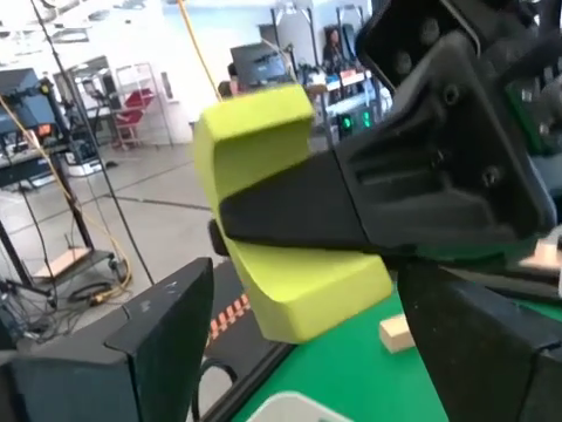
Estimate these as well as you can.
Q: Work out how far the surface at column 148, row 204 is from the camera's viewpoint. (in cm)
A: Maybe 414.2 cm.
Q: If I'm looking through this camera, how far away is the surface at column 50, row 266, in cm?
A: 263.6 cm, roughly.
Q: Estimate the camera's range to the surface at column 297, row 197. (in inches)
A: Roughly 4.0 in.
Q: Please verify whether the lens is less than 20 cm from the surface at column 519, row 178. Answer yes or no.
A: yes
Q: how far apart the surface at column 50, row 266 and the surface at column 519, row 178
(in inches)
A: About 121.3 in apart.
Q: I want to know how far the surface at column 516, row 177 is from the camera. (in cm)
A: It's about 9.4 cm away.
